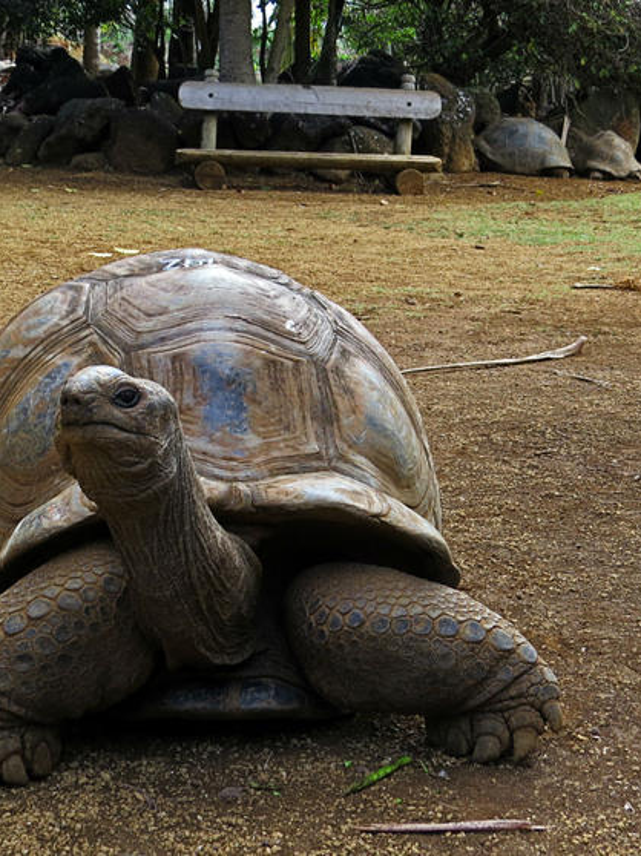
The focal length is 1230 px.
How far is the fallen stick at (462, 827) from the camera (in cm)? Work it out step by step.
Edge pixels: (356, 830), (542, 824)
True size ≈ 26.3 cm
Apparent size = √((542 - 356)² + (830 - 824)²) = 186 px
Distance = focal length × true size / apparent size = 1230 × 26.3 / 186 = 173.9 cm
